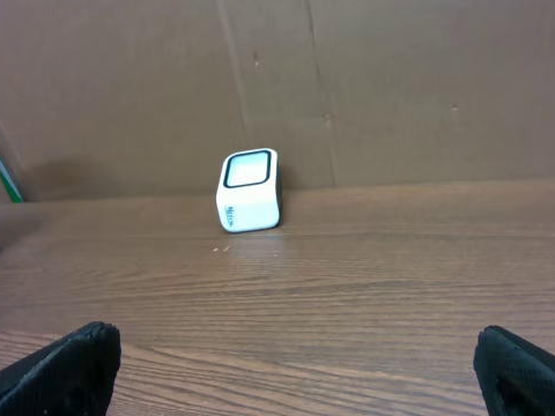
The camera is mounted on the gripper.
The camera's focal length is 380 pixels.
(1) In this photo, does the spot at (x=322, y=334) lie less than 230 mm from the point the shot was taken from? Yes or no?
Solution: No.
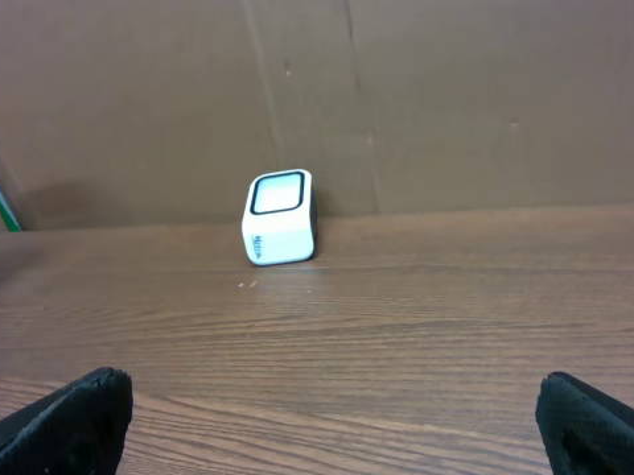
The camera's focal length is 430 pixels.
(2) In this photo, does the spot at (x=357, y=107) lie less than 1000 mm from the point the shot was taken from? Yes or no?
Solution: Yes.
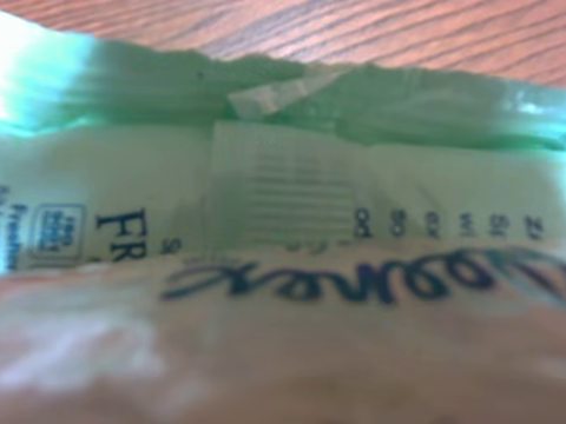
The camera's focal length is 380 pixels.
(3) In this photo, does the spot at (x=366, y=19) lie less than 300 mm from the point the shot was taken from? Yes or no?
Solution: Yes.
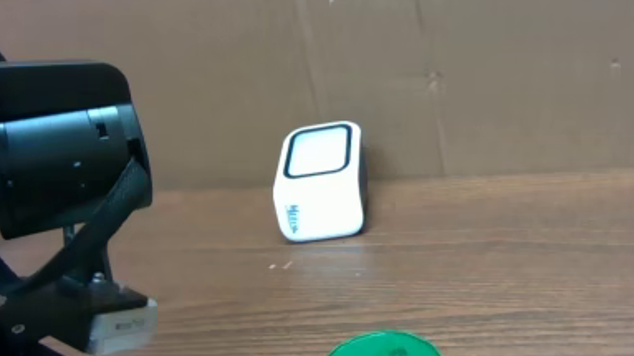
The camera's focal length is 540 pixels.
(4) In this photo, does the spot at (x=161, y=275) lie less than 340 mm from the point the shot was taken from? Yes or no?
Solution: No.
